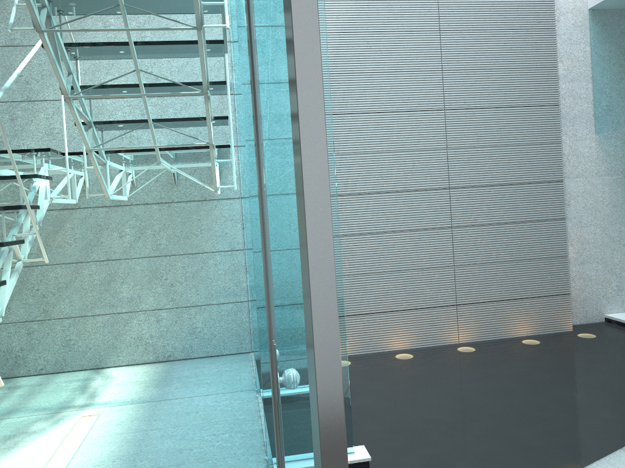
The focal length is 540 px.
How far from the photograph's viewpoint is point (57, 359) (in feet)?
13.1

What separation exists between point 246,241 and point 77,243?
1.53 metres

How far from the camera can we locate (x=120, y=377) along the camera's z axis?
3.81 meters

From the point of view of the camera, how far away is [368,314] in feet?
13.8

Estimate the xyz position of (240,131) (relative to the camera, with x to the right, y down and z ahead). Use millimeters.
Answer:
(-379, -444, 2859)

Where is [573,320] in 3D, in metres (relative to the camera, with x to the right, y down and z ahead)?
(2.25, 0.91, 4.66)

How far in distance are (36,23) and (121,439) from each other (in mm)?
2000

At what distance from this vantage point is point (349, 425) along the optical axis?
2.42 m

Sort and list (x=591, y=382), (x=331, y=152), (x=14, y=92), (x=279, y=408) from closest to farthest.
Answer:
1. (x=279, y=408)
2. (x=331, y=152)
3. (x=591, y=382)
4. (x=14, y=92)

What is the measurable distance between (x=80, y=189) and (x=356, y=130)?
6.76ft

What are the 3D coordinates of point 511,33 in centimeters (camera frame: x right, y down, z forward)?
(160, -146, 435)

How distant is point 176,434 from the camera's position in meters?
2.77

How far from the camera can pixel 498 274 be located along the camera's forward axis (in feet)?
14.3

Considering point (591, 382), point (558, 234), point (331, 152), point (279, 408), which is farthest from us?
point (558, 234)

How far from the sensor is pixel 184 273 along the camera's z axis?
13.6ft

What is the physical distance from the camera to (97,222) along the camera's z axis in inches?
159

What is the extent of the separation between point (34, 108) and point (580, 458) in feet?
13.2

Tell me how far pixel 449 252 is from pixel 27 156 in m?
3.04

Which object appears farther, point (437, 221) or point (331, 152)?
point (437, 221)

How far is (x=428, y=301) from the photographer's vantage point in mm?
4257

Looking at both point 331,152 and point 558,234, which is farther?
point 558,234

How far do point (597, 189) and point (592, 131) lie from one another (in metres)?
0.50

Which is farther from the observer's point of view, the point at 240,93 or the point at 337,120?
the point at 337,120
